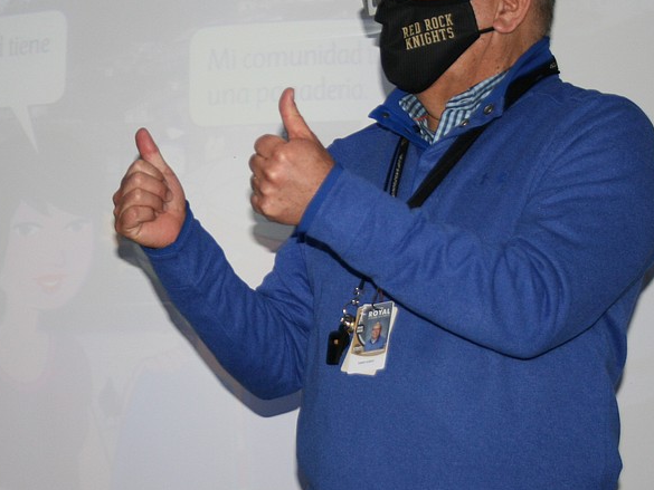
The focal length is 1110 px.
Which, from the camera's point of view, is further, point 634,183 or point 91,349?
point 91,349

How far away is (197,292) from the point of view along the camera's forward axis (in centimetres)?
163

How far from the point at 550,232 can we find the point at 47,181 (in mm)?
1555

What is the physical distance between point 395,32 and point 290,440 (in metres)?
1.11

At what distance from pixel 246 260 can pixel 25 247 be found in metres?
0.54

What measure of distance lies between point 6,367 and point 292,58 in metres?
0.99

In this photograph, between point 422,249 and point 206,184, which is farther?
point 206,184

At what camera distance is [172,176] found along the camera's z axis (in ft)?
5.40

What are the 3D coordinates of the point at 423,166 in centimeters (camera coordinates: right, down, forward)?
(14, -12, 167)

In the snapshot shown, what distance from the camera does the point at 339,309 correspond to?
5.23 ft

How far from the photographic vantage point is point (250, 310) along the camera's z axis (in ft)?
5.61

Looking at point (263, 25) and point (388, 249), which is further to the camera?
point (263, 25)

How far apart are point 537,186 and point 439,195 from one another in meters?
0.15

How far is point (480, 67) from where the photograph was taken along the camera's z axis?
1.72m

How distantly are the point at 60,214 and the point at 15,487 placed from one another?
645 mm

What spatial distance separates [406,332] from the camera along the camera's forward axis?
4.87 ft

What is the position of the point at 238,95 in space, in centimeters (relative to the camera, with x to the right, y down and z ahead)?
(-21, -35, 255)

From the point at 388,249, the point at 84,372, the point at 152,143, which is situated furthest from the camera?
the point at 84,372

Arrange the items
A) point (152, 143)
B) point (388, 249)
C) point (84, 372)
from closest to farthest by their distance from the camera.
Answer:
point (388, 249), point (152, 143), point (84, 372)

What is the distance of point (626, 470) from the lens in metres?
2.38

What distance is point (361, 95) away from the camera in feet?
8.24

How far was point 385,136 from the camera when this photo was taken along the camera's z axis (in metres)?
1.84

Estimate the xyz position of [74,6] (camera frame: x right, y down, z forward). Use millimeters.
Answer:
(-612, -581, 2622)
